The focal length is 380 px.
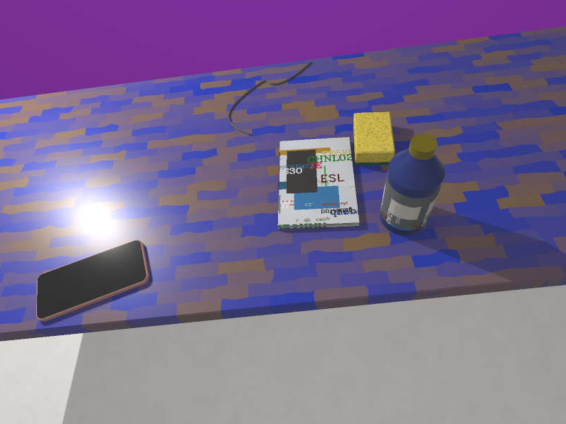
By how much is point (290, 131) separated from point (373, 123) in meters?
0.149

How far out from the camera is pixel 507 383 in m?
1.130

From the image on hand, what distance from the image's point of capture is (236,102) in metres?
0.756

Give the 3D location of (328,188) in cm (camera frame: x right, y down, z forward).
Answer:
(7.1, -3.7, 60.5)

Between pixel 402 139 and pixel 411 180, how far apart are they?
0.220 meters

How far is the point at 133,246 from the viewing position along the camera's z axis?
0.582m

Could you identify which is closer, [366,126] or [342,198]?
[342,198]

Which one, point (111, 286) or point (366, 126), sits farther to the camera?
point (366, 126)

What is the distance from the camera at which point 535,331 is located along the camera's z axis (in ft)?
3.947

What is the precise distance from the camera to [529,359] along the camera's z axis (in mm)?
1160

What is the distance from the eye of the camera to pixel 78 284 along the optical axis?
1.821 ft

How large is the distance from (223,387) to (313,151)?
0.884 metres

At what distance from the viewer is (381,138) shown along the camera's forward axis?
624 millimetres

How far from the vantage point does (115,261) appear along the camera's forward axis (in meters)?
0.571

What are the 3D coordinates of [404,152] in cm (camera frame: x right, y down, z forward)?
(15.1, -7.4, 47.5)

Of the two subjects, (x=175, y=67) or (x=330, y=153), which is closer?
(x=330, y=153)

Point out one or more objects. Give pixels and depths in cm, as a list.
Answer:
- bottle [412,187]: 46.8 cm
- sponge [372,138]: 62.6 cm
- phone [91,280]: 55.7 cm

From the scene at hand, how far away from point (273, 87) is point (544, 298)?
44.56 inches
